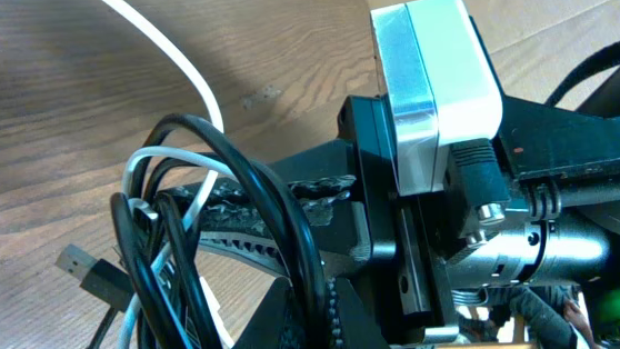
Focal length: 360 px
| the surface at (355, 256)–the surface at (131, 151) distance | 26.8 centimetres. |
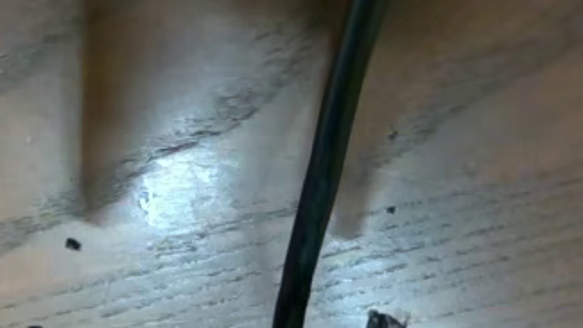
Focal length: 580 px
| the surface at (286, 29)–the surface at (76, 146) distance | 4.0 centimetres. |
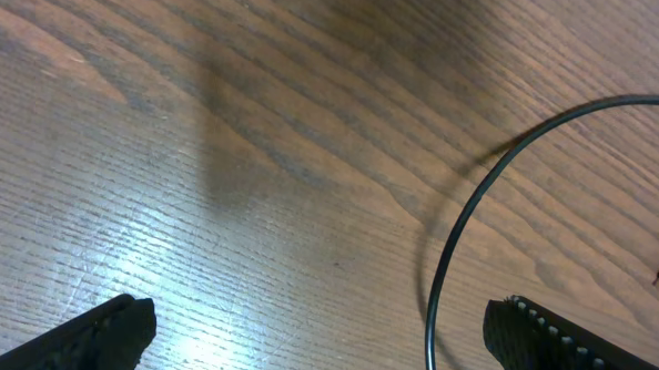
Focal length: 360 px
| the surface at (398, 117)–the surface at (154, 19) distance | 12.2 centimetres. |
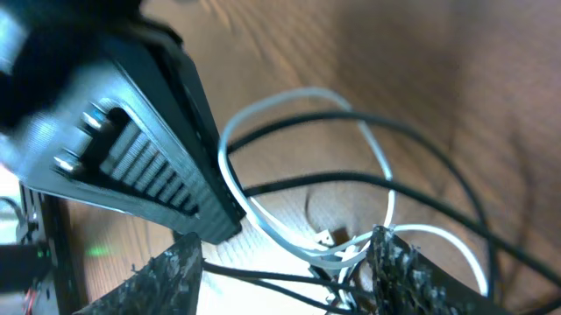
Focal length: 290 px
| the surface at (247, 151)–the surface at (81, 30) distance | 22.5 centimetres. |
